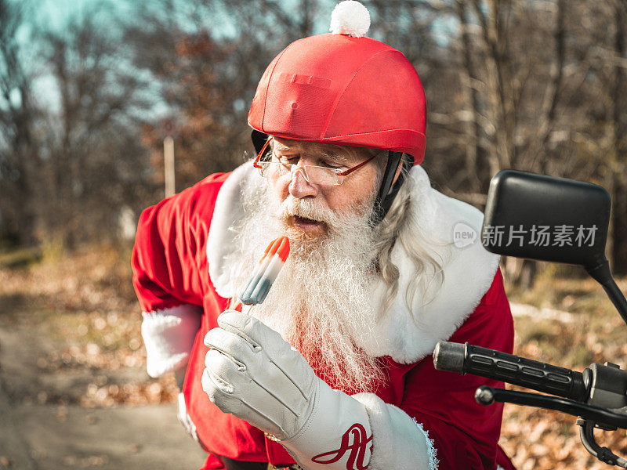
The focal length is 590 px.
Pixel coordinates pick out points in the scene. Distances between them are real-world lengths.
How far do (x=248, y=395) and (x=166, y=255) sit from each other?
116cm

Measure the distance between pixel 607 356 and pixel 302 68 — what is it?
525 cm

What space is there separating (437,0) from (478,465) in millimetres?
9188

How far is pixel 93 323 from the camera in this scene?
1028cm

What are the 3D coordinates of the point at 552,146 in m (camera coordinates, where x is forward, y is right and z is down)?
(11.55, 4.65, -1.72)

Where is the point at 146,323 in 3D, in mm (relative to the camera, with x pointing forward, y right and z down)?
(2533, -714, 376)

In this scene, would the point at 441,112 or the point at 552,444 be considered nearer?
the point at 552,444

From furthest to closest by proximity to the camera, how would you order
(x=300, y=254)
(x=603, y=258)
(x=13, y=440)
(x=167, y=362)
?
(x=13, y=440) → (x=167, y=362) → (x=300, y=254) → (x=603, y=258)

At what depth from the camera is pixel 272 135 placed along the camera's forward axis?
1933mm

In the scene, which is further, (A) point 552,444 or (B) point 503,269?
(B) point 503,269

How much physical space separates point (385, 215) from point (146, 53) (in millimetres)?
14600

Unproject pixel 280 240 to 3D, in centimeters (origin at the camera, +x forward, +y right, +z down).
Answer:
(173, -9, 1)

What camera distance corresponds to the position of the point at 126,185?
625 inches

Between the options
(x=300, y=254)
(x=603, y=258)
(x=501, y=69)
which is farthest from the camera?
(x=501, y=69)

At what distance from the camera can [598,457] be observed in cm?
122

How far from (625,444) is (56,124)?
18496mm

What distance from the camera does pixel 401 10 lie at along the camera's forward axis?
32.3 feet

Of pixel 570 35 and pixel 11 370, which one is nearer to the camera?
pixel 11 370

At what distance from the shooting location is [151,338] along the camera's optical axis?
8.24ft

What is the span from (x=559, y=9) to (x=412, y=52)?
2.44 meters

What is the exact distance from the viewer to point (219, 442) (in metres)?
2.09

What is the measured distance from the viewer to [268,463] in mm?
2225

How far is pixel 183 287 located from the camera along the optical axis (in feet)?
7.98
